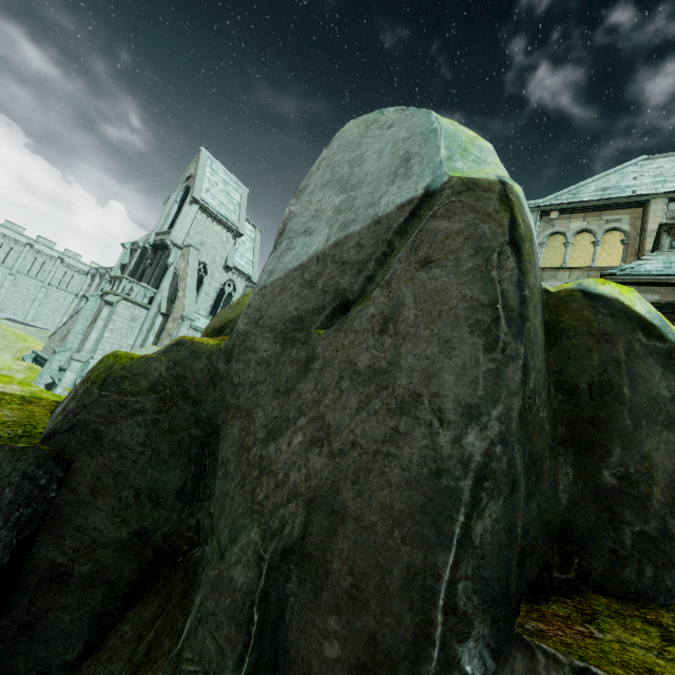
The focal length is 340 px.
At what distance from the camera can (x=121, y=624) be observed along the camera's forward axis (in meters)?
2.16

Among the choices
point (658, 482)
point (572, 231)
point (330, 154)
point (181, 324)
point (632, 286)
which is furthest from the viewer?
point (181, 324)

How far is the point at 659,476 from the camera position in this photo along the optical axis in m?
1.63

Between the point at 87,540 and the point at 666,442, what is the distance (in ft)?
11.5

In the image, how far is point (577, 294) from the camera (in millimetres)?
2254

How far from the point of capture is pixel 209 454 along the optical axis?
2410 millimetres

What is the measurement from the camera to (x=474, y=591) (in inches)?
53.4

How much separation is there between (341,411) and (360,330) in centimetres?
51

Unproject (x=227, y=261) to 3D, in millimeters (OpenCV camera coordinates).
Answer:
(-10067, -6984, 30828)

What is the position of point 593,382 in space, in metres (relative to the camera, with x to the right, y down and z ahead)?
(1.42, 0.25, 1.88)

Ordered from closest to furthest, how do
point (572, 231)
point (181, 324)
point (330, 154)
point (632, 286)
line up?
point (330, 154), point (632, 286), point (572, 231), point (181, 324)

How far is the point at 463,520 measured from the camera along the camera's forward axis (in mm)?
1389

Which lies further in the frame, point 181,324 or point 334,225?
point 181,324

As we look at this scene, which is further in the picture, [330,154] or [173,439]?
[330,154]

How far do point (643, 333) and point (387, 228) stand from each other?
1.69 m

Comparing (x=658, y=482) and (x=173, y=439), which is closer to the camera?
(x=658, y=482)

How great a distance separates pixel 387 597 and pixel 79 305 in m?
60.9

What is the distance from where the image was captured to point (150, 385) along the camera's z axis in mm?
2553

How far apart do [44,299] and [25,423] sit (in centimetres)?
6203

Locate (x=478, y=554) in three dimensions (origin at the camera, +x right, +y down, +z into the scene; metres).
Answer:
(0.57, 0.88, 1.38)

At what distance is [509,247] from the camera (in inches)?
74.3

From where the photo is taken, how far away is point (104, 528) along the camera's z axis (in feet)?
7.55

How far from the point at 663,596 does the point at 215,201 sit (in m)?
33.5
